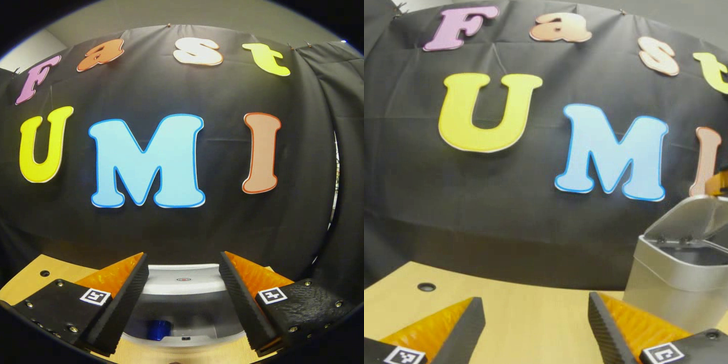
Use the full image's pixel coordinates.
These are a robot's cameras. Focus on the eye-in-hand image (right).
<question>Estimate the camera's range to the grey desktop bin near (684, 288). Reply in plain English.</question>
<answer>The estimated depth of the grey desktop bin near (684, 288) from the camera is 28.0cm.</answer>
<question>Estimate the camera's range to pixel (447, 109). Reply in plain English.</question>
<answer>The estimated depth of pixel (447, 109) from the camera is 70.9cm.</answer>
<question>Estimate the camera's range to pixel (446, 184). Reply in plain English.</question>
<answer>The estimated depth of pixel (446, 184) from the camera is 70.3cm.</answer>
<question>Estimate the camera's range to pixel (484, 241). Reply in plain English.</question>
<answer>The estimated depth of pixel (484, 241) from the camera is 70.3cm.</answer>
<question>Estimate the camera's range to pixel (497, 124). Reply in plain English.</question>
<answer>The estimated depth of pixel (497, 124) from the camera is 72.9cm.</answer>
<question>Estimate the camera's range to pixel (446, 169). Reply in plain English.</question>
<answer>The estimated depth of pixel (446, 169) from the camera is 70.6cm.</answer>
